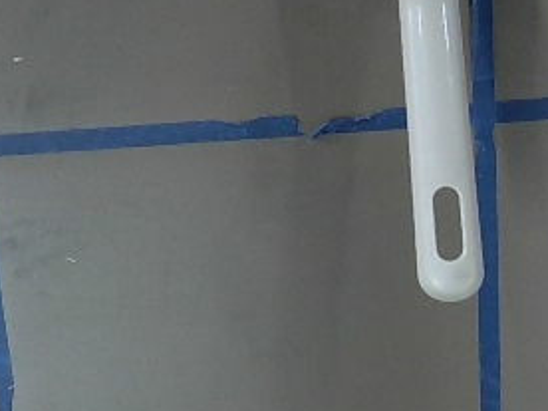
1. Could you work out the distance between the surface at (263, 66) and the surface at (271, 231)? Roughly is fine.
~8 centimeters.
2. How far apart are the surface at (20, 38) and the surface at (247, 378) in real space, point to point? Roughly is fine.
~19 centimeters.
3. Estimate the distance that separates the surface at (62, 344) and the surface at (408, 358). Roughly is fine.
~17 centimeters.
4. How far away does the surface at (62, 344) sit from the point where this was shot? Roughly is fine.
~45 centimeters.
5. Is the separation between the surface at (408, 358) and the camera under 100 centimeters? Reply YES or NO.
YES.
